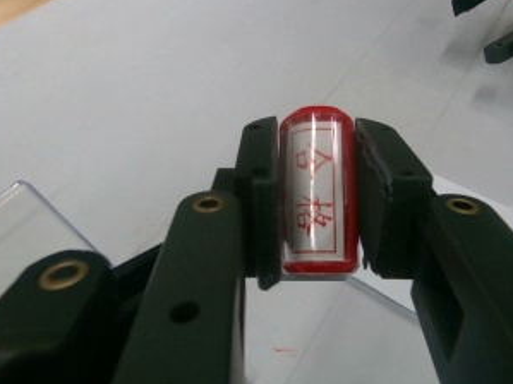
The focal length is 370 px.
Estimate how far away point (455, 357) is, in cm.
6.6
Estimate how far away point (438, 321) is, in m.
0.075
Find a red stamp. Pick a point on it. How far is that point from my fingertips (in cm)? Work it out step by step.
Where the fingertips would meet: at (306, 169), depth ≈ 10.8 cm
Red stamp: at (318, 192), depth ≈ 10.1 cm
Forward = object depth − fingertip depth = 10.1 − 10.8 = -0.7 cm
Right of the fingertips ≈ 0.3 cm
Down from the fingertips ≈ 0.7 cm
Total distance = √(forward² + right² + down²) = √((-0.7)² + 0.3² + 0.7²) = 1.0 cm
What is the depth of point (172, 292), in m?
0.057
